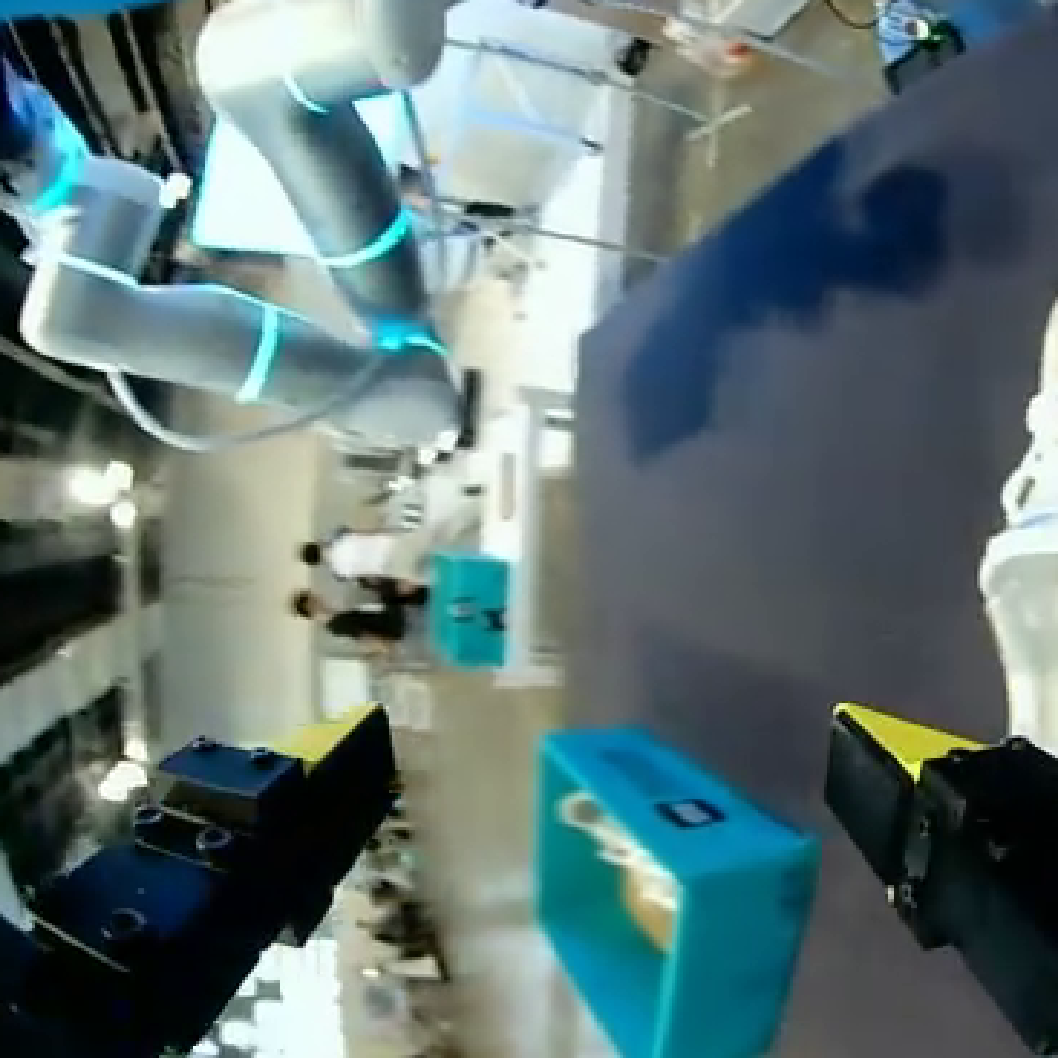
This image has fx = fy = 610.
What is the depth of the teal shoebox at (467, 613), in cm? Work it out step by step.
Real size ≈ 29.3 cm
Edge pixels: (465, 664), (470, 554)
Size in the image = √((470 - 465)² + (664 - 554)²) = 110 px
Distance = focal length × real size / size in the image = 610 × 29.3 / 110 = 162.5 cm
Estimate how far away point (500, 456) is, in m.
1.774
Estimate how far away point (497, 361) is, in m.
4.362
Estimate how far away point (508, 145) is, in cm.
337.2
